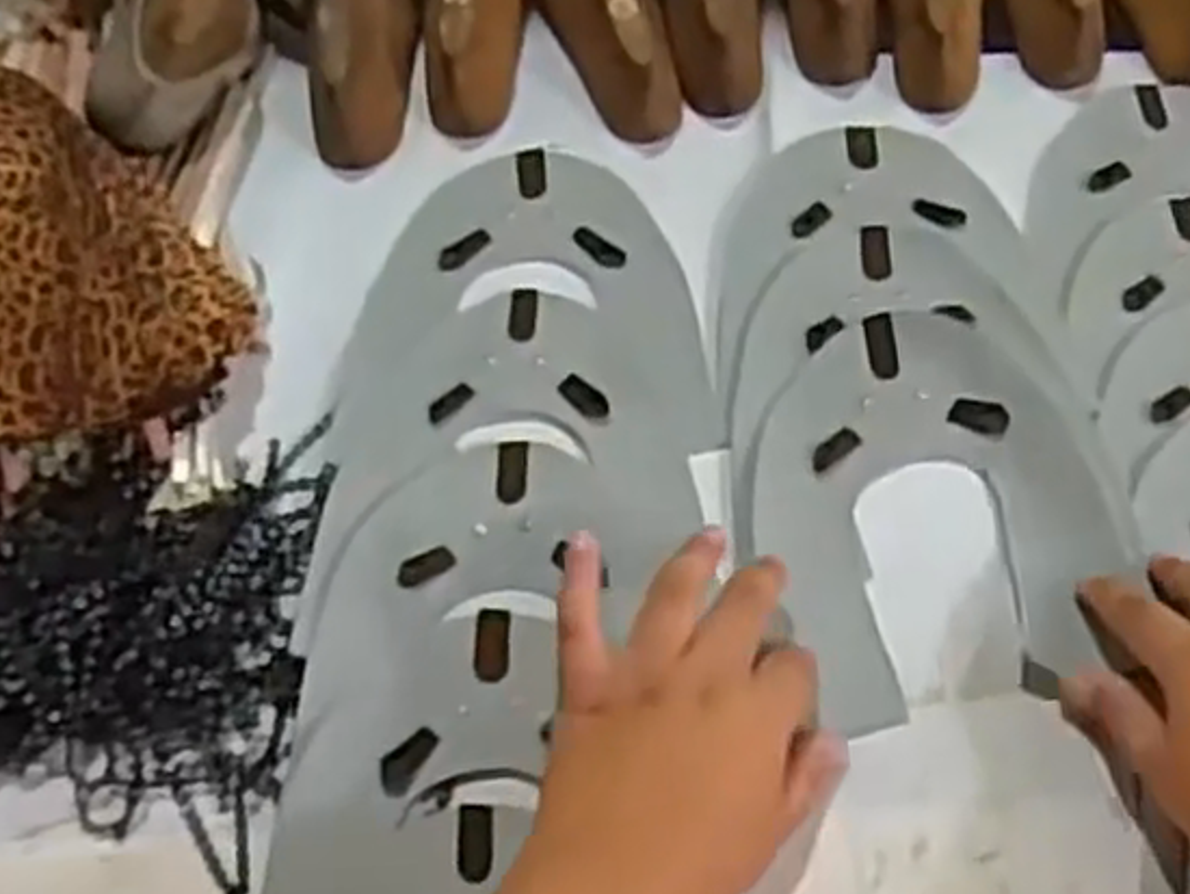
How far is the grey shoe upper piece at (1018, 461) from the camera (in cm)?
56.5
